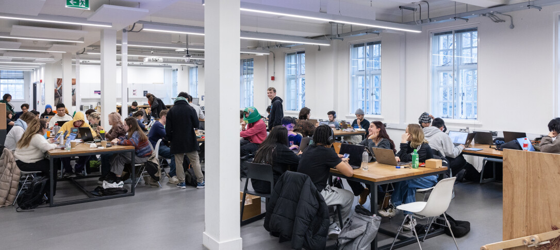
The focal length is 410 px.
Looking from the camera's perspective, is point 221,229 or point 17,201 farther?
point 17,201

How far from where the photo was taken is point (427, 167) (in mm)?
4320

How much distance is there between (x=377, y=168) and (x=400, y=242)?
2.55 feet

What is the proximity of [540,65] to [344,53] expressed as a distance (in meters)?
5.17

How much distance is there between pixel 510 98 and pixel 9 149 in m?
8.46

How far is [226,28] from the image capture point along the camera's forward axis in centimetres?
363

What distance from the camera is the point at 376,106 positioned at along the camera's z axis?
36.1 feet

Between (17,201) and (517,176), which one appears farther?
(17,201)

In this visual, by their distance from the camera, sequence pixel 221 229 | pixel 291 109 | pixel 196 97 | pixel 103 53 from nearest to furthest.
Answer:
pixel 221 229
pixel 103 53
pixel 291 109
pixel 196 97

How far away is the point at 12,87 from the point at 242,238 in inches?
1096

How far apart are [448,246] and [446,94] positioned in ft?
19.8

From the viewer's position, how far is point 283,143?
4.45 metres

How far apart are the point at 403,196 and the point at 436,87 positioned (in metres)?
5.71

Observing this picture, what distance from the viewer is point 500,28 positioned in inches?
314

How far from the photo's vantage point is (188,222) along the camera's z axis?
4.71 metres

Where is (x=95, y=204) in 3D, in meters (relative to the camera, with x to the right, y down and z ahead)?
(-2.44, 1.06, 5.50)

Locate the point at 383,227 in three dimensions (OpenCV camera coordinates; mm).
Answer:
(1120, 1112, 4496)

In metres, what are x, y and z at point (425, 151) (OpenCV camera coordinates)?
(1.64, 0.30, 4.69)

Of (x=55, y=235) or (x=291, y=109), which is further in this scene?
(x=291, y=109)

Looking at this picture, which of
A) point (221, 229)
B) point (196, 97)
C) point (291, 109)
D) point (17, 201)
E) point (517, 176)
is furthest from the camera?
point (196, 97)

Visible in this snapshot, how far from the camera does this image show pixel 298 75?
13.5m

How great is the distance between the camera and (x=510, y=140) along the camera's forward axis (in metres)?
6.71

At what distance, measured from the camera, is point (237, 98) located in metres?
3.78
